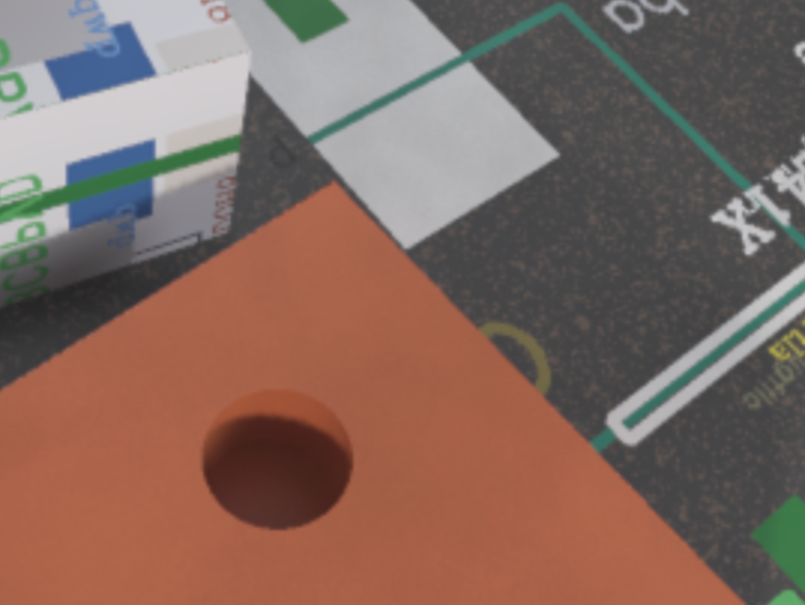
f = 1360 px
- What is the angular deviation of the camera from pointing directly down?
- 32 deg.
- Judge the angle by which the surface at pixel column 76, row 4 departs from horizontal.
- 0 deg.
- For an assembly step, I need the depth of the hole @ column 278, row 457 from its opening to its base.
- 1 inch.
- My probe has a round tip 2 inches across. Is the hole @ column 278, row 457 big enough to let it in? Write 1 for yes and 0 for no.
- 0
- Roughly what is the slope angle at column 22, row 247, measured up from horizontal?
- 90 deg.
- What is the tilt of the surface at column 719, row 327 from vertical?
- 90 deg.
